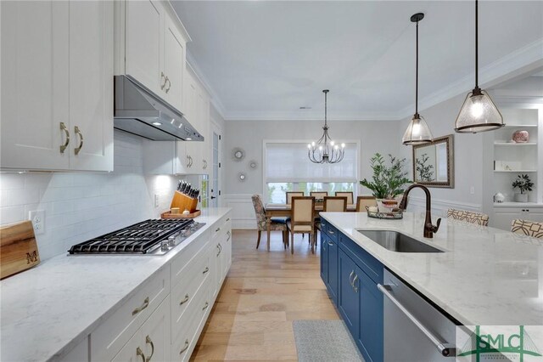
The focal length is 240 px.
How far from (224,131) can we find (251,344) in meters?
4.86

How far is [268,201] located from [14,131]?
5514 millimetres

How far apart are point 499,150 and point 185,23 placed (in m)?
4.96

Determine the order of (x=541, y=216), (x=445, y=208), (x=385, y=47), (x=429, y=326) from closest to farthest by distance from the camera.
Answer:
(x=429, y=326) → (x=385, y=47) → (x=541, y=216) → (x=445, y=208)

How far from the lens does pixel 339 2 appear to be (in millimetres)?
2260

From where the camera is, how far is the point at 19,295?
0.88 metres

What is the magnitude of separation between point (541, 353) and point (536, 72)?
4.19 m

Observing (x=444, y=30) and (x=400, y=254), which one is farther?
(x=444, y=30)

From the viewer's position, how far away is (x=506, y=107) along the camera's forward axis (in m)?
3.83

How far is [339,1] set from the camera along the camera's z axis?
224 cm

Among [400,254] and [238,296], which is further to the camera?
[238,296]

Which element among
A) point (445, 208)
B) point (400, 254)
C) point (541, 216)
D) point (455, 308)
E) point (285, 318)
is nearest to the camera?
point (455, 308)

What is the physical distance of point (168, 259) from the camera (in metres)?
1.27

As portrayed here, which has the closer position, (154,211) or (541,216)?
(154,211)

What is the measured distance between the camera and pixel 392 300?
1.15 meters

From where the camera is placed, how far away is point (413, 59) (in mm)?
3340

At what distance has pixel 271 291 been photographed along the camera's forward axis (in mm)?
2844

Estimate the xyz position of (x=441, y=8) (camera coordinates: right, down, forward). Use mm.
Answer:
(1643, -1660, 2355)

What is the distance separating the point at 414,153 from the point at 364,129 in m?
1.30

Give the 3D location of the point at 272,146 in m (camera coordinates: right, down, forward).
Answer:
(0.03, -0.87, 6.17)

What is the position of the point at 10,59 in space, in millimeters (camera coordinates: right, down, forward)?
(-828, -386, 774)

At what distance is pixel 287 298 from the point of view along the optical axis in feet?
8.84

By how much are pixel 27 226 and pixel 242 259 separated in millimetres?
3062
